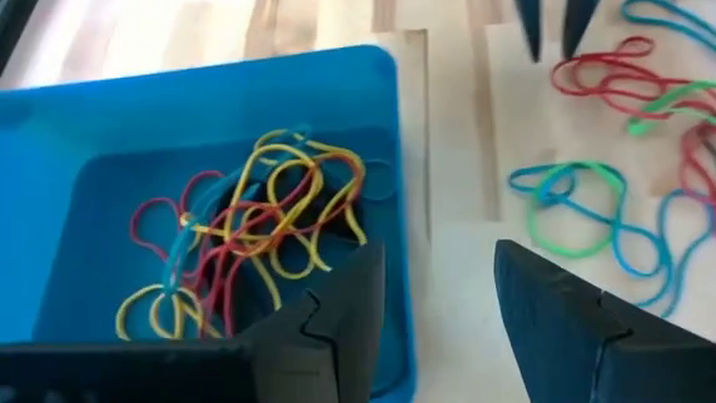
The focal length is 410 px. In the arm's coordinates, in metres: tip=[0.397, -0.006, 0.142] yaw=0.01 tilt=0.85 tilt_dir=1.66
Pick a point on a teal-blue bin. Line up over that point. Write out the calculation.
Teal-blue bin: pixel (107, 140)
Where the gripper would land: (446, 332)
Gap right in the image: about -0.224 m
Gap up in the image: about 0.123 m
Image right, in the arm's axes = (cos(yaw), sin(yaw)) = (cos(0.01), sin(0.01)) = (1.000, 0.010)
Image up, in the arm's axes = (-sin(yaw), cos(yaw)) = (-0.010, 1.000)
Move = gap right * image right + gap up * image up = -0.224 * (1.000, 0.010) + 0.123 * (-0.010, 1.000) = (-0.225, 0.121) m
New position = tip + move = (0.397, -0.006) + (-0.225, 0.121) = (0.172, 0.115) m
Distance to move = sqrt((-0.225)^2 + 0.121^2) = 0.255 m
Lined up before moving (within 0.02 m)? 0.255 >= 0.02, so no
